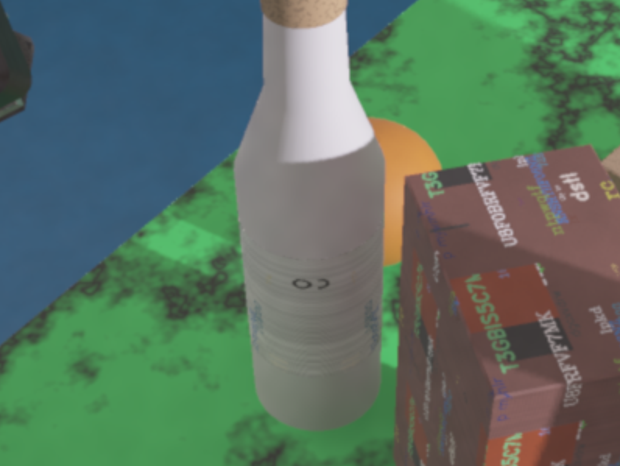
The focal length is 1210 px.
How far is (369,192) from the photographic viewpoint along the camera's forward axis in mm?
466

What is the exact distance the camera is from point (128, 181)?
5.585ft

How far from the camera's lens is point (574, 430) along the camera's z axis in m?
0.374

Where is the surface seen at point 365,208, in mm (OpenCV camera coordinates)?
(21, -10, 468)

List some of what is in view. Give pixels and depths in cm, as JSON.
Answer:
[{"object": "bottle", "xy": [310, 201], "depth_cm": 45.6}]

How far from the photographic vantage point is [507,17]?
777 mm

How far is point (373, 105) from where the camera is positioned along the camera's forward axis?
2.363ft

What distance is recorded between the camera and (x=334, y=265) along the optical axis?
18.88 inches

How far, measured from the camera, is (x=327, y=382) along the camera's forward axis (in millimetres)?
532

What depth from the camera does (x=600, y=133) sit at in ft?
2.286

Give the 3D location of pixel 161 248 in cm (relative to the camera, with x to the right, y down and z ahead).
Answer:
(-7.9, 0.8, 64.2)
